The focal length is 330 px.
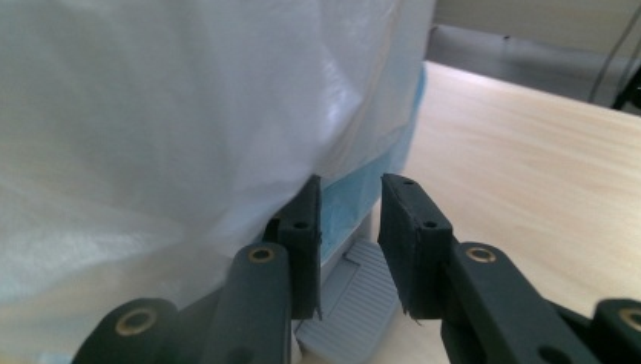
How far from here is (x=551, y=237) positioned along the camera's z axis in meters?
0.22

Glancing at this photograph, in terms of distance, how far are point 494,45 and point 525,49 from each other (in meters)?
0.20

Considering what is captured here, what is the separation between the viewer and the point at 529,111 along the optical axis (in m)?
0.33

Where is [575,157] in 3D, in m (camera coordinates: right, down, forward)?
(0.212, -0.020, 0.273)

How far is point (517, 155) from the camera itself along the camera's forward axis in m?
0.28

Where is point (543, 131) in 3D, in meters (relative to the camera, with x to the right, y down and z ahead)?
(0.204, -0.046, 0.301)

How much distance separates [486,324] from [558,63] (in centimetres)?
189.0

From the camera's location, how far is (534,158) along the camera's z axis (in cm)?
27.7

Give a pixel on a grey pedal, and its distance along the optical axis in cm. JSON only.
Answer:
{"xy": [345, 297], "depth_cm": 21.1}

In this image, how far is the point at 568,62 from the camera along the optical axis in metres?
1.47

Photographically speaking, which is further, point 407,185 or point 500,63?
point 500,63

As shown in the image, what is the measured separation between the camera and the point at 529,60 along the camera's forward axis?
1.65 meters

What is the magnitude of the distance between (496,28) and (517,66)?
326 mm

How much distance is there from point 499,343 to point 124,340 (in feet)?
0.20

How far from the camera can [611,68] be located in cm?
123.6

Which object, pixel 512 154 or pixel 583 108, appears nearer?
pixel 512 154

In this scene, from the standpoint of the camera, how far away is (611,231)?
0.22m

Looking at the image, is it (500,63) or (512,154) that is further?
(500,63)

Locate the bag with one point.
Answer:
[189, 112]
